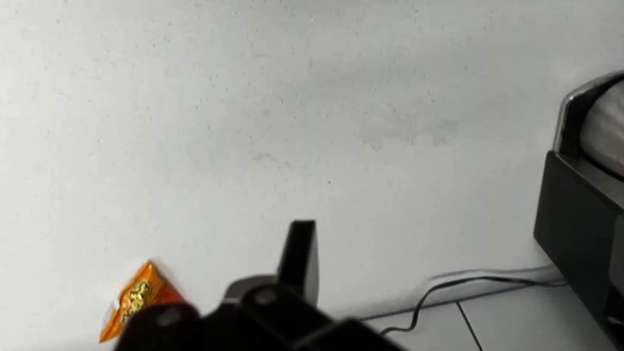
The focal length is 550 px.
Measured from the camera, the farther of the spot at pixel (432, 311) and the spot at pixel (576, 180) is the spot at pixel (432, 311).
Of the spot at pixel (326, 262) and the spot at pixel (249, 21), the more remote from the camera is the spot at pixel (326, 262).
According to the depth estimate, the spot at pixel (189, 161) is seventy centimetres from the camera.
